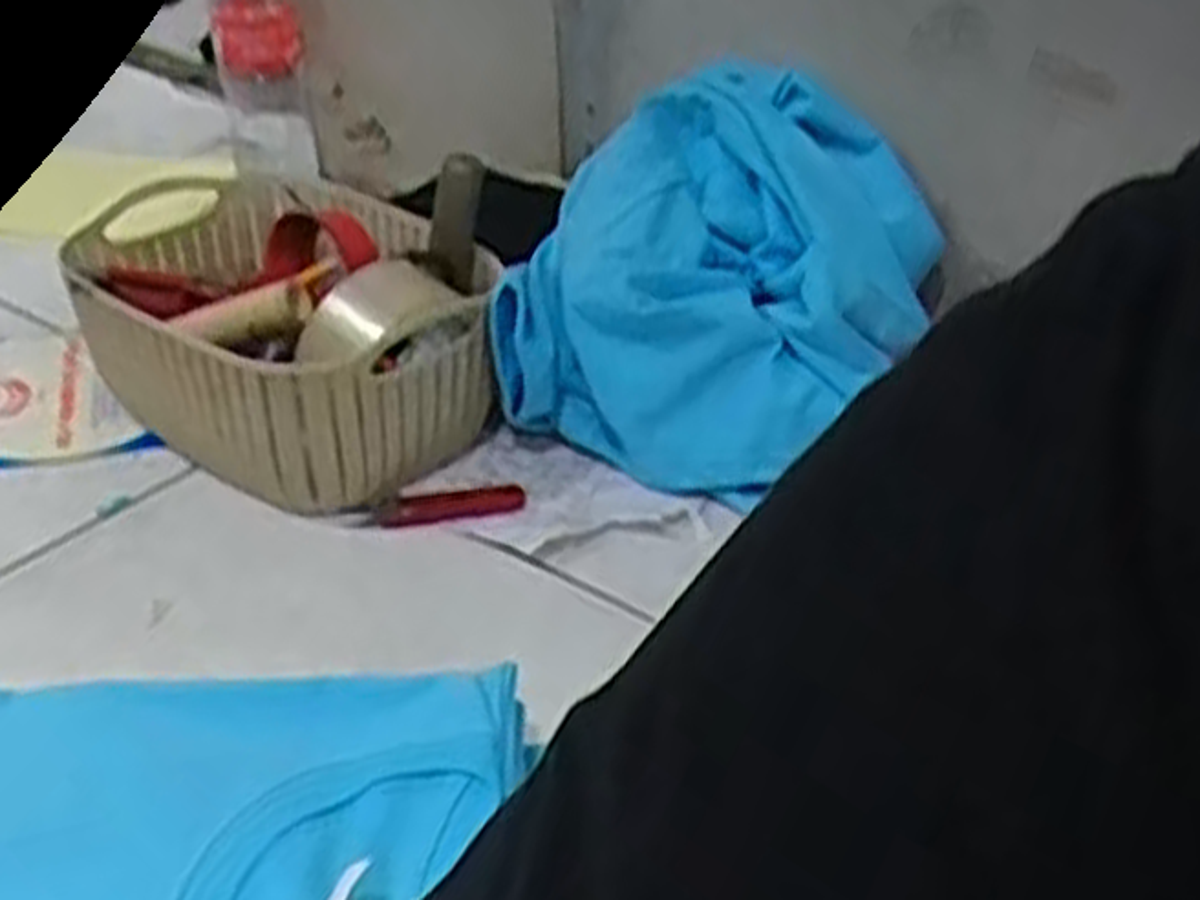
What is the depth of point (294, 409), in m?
0.830
